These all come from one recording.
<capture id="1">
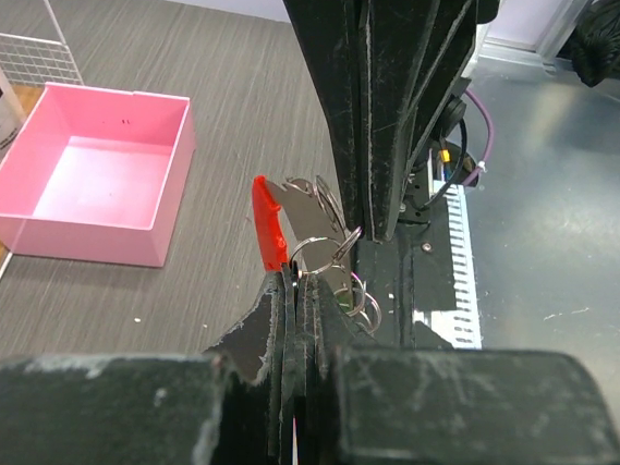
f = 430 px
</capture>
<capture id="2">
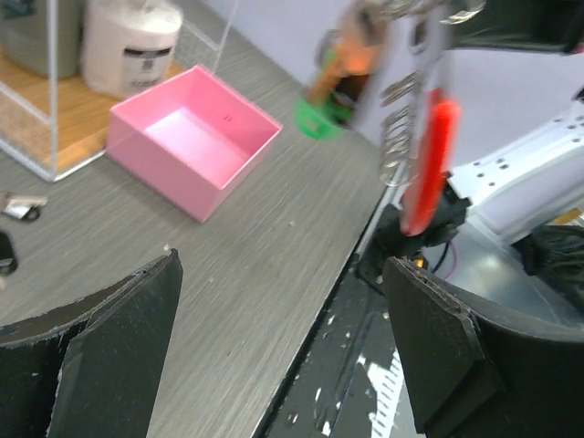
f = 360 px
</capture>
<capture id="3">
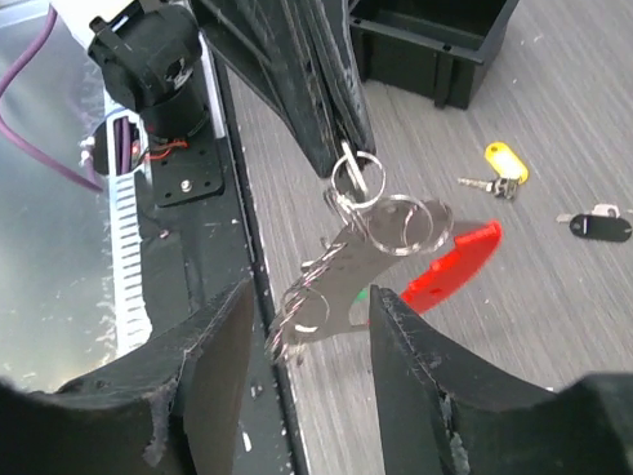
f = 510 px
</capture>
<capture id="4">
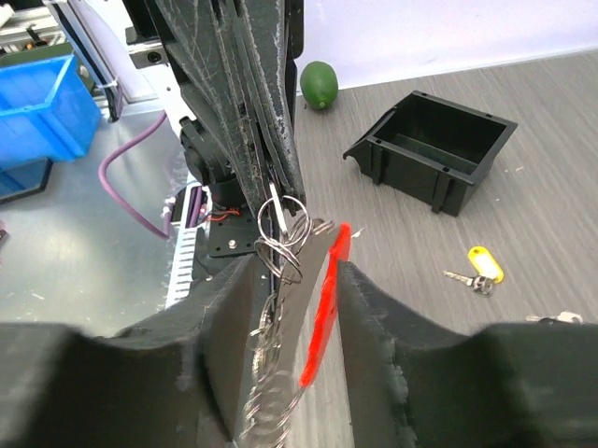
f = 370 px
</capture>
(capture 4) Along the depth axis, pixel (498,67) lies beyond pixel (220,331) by 54.4cm.
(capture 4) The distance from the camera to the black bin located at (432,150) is 53.2cm.
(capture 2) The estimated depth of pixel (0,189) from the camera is 35.1cm.
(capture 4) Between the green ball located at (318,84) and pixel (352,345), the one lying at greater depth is the green ball located at (318,84).
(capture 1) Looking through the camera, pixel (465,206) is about 51.2cm away.
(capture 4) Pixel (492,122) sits 44.6cm from the camera.
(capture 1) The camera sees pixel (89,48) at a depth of 58.8cm.
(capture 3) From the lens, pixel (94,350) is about 43.6cm away.
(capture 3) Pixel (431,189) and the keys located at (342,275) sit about 28.5cm from each other.
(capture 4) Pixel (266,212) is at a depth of 13.3cm.
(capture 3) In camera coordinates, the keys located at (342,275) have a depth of 20.5cm.
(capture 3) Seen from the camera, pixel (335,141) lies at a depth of 16.6cm.
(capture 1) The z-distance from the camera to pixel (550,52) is 70.3cm.
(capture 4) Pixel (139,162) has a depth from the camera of 60.8cm.
